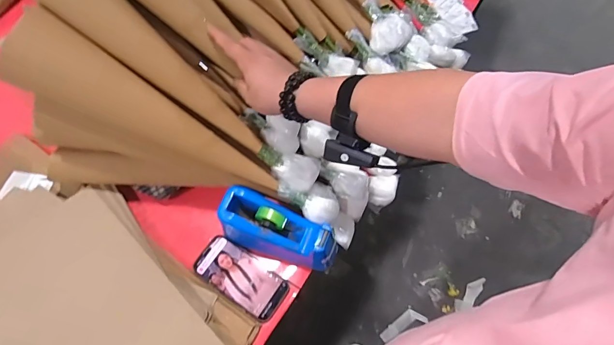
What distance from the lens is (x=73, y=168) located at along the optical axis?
0.64m

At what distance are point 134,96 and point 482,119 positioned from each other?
1.491 feet

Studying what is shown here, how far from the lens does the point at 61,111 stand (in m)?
0.53

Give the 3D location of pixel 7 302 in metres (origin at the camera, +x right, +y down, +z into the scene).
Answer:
(-0.475, 0.206, 0.602)

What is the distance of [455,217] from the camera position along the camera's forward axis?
1598 millimetres

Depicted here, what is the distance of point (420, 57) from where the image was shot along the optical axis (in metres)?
0.78

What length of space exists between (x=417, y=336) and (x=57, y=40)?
0.57m

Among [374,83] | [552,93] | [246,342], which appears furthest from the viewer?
[246,342]

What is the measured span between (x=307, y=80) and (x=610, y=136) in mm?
333

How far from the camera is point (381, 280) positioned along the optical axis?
1.44 metres

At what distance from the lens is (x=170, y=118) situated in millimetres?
562

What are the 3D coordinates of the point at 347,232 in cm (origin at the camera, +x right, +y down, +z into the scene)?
(7.4, 10.9, 68.9)

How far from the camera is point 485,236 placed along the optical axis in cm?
152.9

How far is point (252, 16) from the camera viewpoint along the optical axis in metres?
0.66

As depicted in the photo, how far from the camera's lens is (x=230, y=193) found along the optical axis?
0.62 metres

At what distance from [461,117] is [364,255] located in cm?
119.1

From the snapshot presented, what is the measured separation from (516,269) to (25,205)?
1.53 metres

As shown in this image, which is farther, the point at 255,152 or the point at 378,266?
the point at 378,266

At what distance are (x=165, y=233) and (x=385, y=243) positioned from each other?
1002 mm

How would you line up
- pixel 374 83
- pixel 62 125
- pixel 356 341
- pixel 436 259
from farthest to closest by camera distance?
pixel 436 259
pixel 356 341
pixel 62 125
pixel 374 83

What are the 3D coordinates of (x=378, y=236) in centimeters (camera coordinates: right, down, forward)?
(28.6, 25.7, 152.2)

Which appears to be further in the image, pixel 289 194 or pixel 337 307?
pixel 337 307

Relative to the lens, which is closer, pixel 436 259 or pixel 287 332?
pixel 287 332
